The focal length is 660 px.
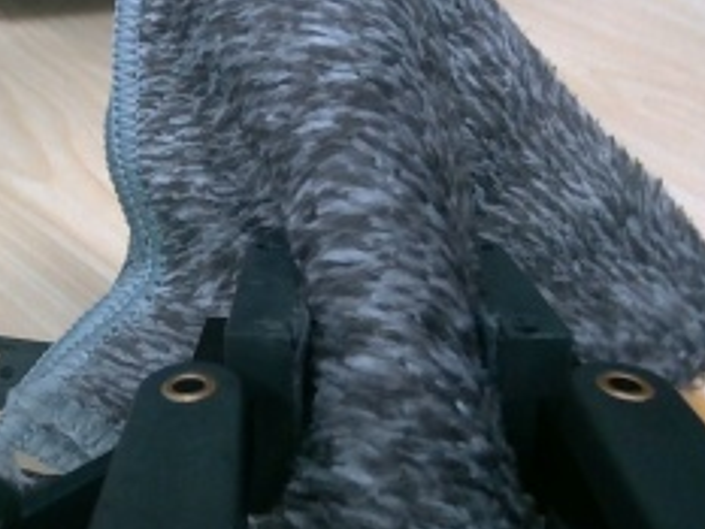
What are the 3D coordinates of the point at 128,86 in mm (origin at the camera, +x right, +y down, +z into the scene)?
(-40, -32, 113)

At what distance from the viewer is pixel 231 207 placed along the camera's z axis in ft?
0.34

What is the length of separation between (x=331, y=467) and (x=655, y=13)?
312mm

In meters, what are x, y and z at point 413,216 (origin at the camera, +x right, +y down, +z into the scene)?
(0.008, -0.007, 0.089)

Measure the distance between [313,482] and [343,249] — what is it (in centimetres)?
2.9

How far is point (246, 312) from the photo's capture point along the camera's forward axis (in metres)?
0.08

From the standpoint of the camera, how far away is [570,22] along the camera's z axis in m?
0.31

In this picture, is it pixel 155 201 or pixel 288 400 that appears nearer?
pixel 288 400

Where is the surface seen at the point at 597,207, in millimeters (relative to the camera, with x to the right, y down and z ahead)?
(48, -11, 131)

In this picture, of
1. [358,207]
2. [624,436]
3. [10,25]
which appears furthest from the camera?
[10,25]

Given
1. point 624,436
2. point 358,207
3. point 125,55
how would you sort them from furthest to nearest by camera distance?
1. point 125,55
2. point 358,207
3. point 624,436

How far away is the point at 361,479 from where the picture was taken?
7.8cm

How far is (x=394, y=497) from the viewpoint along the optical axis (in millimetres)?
77

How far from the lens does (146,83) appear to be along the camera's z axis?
0.11 metres

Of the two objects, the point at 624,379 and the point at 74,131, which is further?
the point at 74,131

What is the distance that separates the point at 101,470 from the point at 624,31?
1.027 feet

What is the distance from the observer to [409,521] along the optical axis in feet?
0.25

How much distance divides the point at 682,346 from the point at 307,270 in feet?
0.25

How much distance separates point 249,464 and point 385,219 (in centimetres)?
3.7

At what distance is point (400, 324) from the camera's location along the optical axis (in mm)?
83

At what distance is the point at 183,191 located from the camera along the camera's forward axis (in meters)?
0.11

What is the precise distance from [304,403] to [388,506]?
1.6 cm

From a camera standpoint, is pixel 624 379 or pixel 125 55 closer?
pixel 624 379
